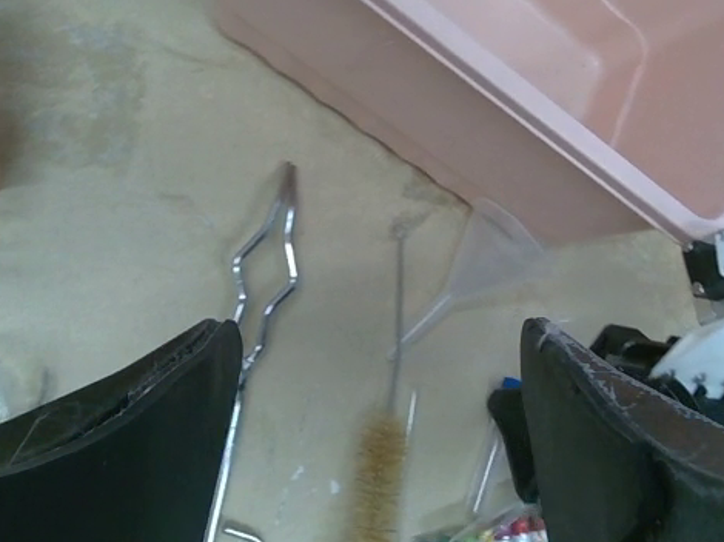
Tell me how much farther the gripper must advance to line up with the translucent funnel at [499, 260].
approx. 18.7 cm
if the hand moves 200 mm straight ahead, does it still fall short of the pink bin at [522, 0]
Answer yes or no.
yes
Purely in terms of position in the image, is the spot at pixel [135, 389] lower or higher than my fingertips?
lower
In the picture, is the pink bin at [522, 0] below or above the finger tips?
above
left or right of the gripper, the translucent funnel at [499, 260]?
right
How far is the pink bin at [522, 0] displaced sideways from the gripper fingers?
8.7 cm right
